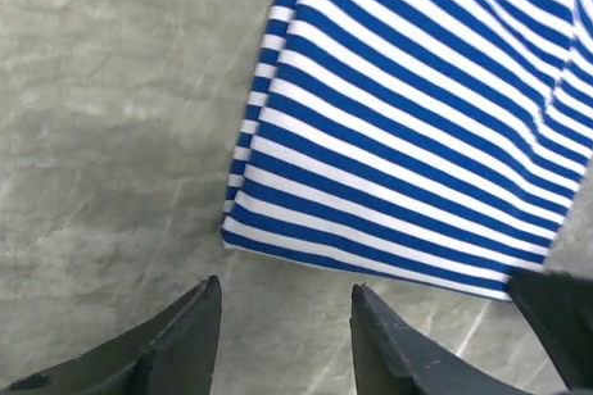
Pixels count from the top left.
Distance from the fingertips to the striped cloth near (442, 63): 114 mm.
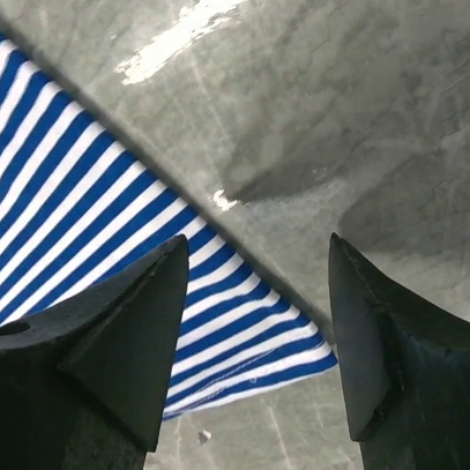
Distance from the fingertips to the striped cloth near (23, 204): 114 mm.
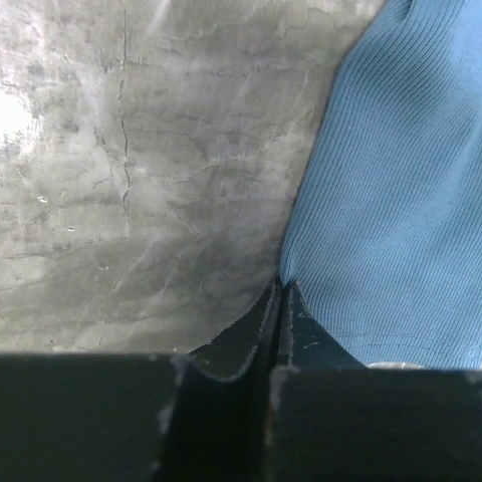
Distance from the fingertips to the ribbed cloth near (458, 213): 75 mm.
